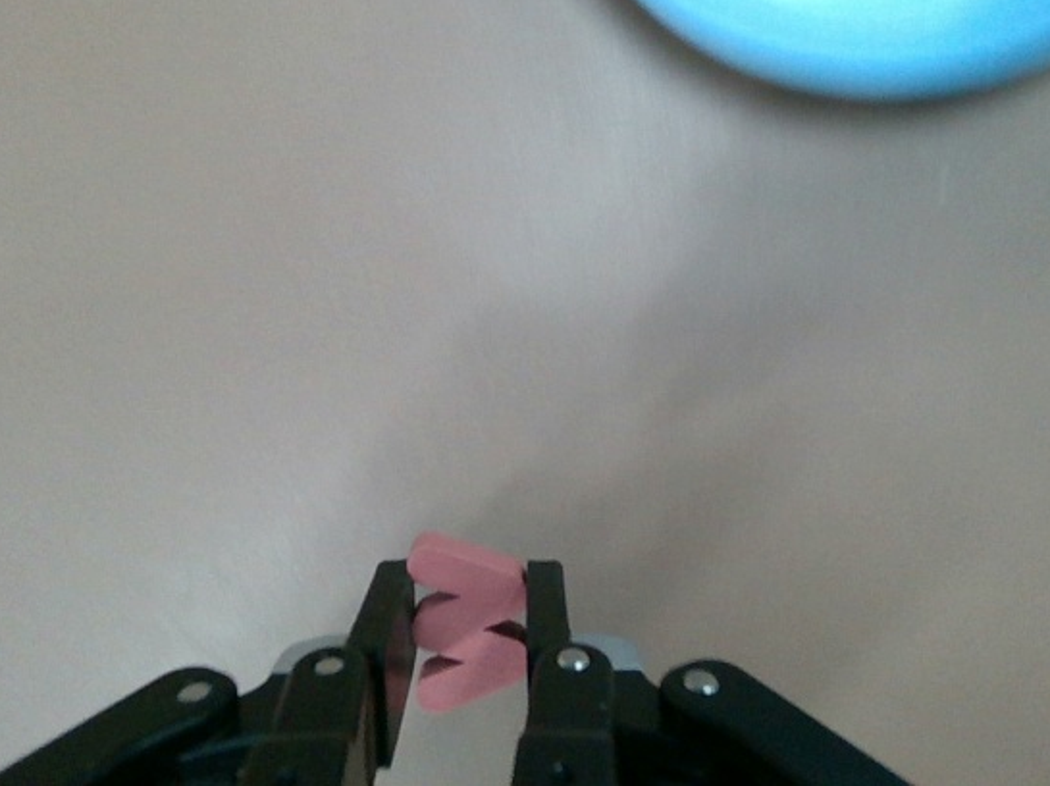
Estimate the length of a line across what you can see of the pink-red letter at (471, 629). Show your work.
Physical size ≈ 3.4 cm
Edge pixels: (463, 542), (478, 698)
Size in the image = √((478 - 463)² + (698 - 542)²) = 157 px
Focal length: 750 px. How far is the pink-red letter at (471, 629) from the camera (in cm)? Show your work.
Depth = focal length × physical size / size in the image = 750 × 3.4 / 157 = 16.2 cm
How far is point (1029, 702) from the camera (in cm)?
23.2
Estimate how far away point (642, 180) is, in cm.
23.5
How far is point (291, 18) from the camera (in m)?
0.247
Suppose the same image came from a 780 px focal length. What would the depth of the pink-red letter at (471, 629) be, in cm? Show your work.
Depth = focal length × physical size / size in the image = 780 × 3.4 / 157 = 16.9 cm
